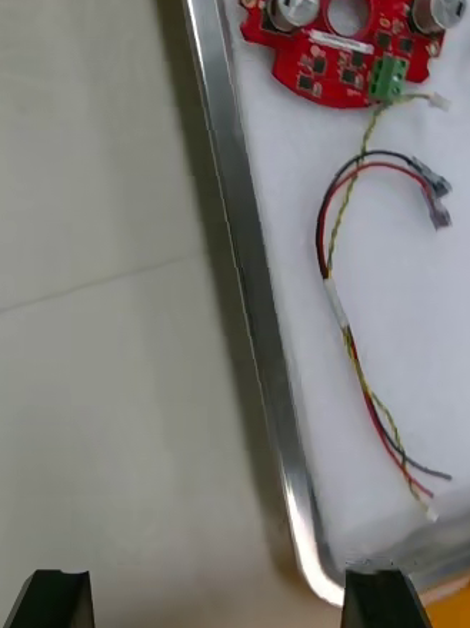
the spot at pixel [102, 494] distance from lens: 9.7 inches
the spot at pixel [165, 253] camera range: 9.4 inches
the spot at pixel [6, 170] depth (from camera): 8.6 inches
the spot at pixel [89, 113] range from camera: 8.8 inches
